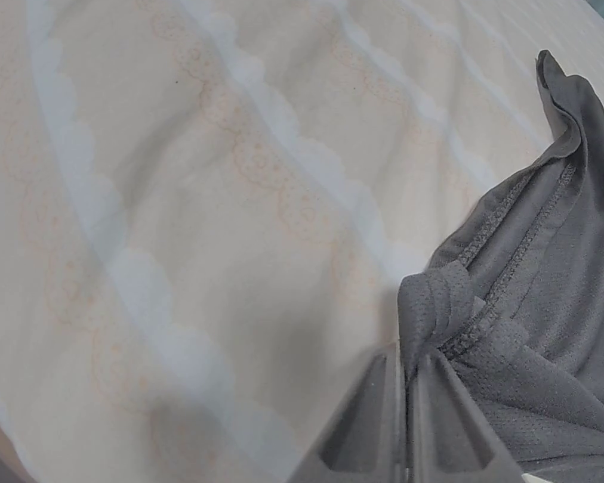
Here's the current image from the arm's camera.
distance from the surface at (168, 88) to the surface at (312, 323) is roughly 106 millimetres
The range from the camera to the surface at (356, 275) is 112 millimetres.
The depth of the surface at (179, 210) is 108 millimetres.
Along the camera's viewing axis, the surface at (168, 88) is 119 millimetres out.
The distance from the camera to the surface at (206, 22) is 134 millimetres.
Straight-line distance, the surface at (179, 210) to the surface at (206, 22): 98 millimetres.
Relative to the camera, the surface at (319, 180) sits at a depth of 122 millimetres.
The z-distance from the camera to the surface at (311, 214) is 117 millimetres.
